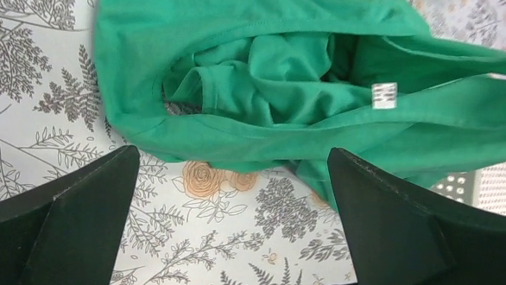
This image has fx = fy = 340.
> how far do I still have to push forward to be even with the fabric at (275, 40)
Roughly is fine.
0.12 metres.
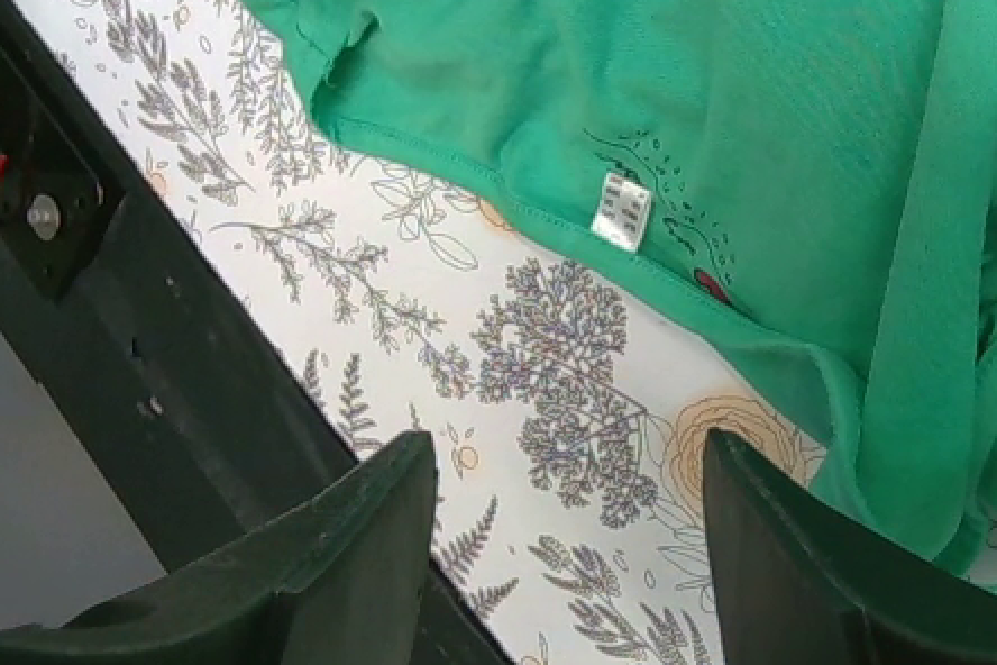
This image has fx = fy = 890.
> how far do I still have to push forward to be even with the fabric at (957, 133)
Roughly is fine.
0.04 metres.
